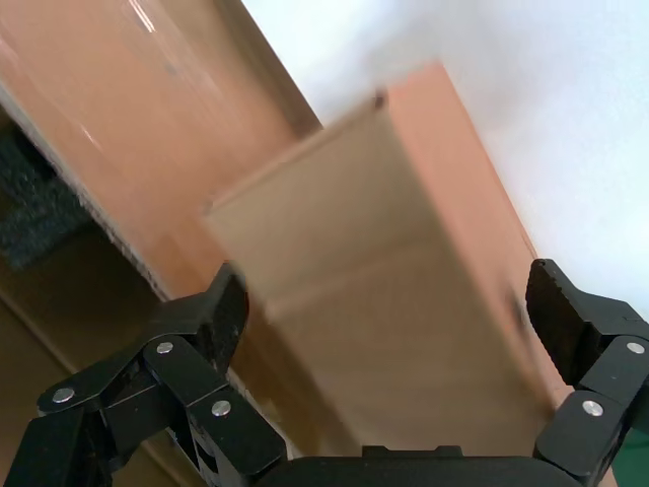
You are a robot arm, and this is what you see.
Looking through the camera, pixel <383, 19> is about 27.8 centimeters away.
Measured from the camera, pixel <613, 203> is 30.6 centimeters away.
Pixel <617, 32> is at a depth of 25.9 centimeters.
